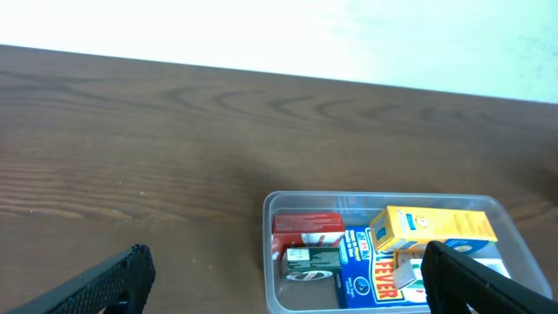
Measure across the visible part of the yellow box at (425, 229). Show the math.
Physical span ~ 15.1 cm
Opposite edges: (370, 228), (492, 231)
Span in the image = sqrt((492 - 370)**2 + (231 - 228)**2) = 122 px
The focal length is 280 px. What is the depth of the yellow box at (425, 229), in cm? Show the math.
Distance from the camera = focal length * physical span / span in the image = 280 * 15.1 / 122 = 34.7 cm
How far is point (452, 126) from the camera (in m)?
0.609
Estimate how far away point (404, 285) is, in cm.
33.8
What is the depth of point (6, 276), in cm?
31.8
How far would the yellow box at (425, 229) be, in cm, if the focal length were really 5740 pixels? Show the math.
Distance from the camera = focal length * physical span / span in the image = 5740 * 15.1 / 122 = 710.4 cm
